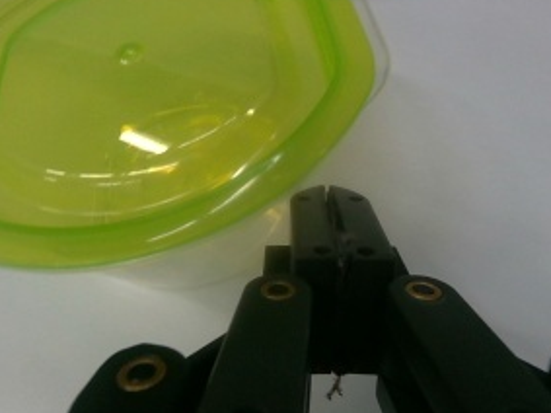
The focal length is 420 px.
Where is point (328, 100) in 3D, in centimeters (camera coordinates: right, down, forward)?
(1.9, -3.8, 15.1)

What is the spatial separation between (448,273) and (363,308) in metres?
0.06

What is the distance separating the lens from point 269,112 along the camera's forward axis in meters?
0.16

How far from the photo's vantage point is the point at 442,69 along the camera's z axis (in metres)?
0.16

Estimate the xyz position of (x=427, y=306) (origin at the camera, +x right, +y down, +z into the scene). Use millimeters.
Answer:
(24, 16, 67)

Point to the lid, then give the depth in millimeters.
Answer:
(125, 117), 165 millimeters

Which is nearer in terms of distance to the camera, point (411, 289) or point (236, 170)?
point (411, 289)

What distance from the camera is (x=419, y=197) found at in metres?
0.14

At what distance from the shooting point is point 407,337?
63 millimetres

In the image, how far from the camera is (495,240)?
5.02 inches

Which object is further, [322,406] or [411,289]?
[322,406]

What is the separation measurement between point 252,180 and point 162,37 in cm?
9.7

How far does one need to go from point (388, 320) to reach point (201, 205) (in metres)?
0.07

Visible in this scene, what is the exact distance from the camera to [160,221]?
0.399 ft

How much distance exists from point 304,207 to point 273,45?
0.337 feet

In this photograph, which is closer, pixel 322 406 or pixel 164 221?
pixel 322 406

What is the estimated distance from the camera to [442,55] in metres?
0.17

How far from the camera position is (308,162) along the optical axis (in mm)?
133
